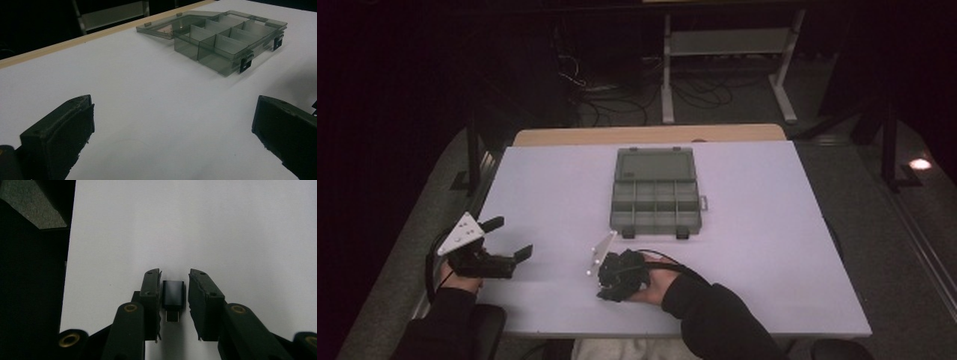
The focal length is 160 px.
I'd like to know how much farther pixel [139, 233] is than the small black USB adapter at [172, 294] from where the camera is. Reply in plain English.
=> 0.024 m.
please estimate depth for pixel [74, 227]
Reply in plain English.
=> I'd say 0.129 m.
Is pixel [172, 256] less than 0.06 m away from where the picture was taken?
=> no
